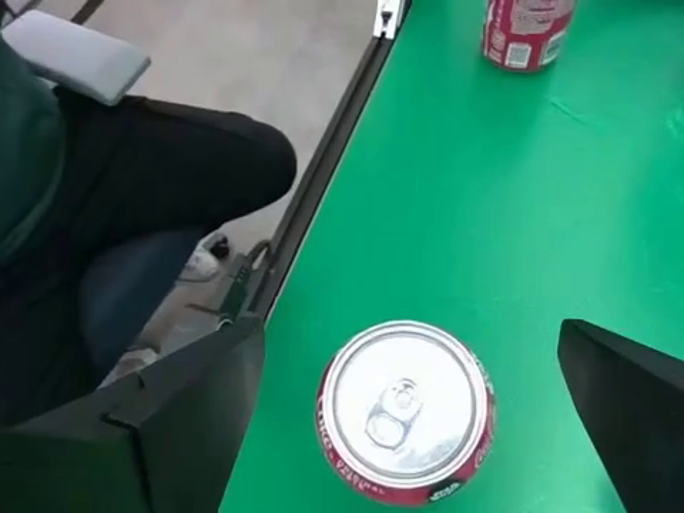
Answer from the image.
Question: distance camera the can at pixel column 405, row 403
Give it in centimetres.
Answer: Around 14.6cm.

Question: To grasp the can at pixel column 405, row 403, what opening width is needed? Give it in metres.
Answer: Close to 0.057m.

